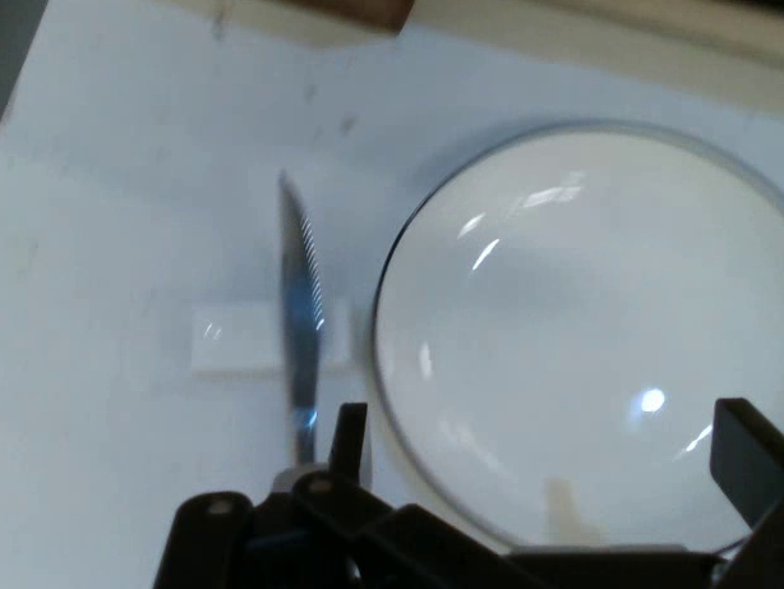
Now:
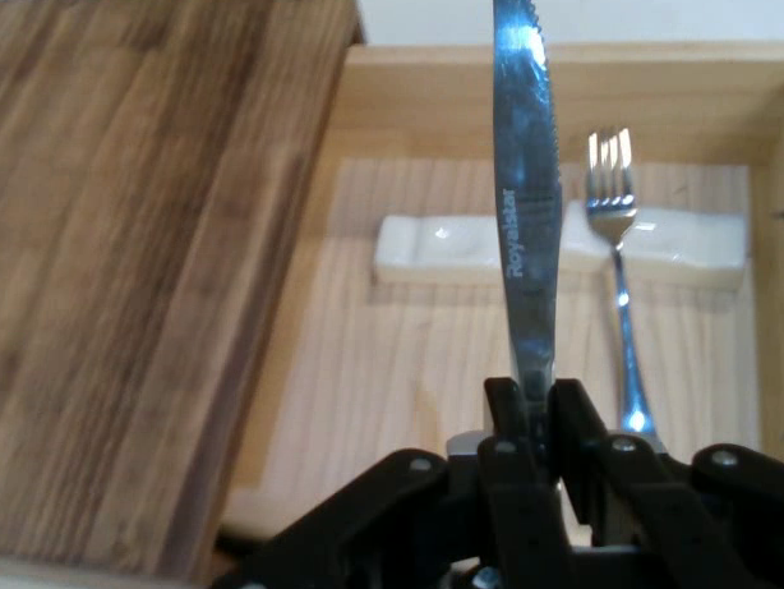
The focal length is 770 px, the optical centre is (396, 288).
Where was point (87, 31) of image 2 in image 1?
out of view
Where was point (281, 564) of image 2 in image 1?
on the gripper
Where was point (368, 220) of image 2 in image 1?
out of view
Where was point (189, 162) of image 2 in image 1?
out of view
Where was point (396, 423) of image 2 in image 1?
out of view
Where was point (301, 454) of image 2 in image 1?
out of view
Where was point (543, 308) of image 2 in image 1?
moved
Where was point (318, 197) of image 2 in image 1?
out of view
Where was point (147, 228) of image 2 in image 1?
out of view
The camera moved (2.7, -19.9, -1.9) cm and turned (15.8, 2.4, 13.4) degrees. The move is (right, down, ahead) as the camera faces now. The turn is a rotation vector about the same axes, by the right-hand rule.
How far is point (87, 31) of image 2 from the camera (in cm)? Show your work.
In image 1: out of view, so can't triangulate
Estimated depth ~ 50.0 cm
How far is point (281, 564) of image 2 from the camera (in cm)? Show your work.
In image 1: it moves with the camera, so can't triangulate
Estimated depth ~ 10.6 cm
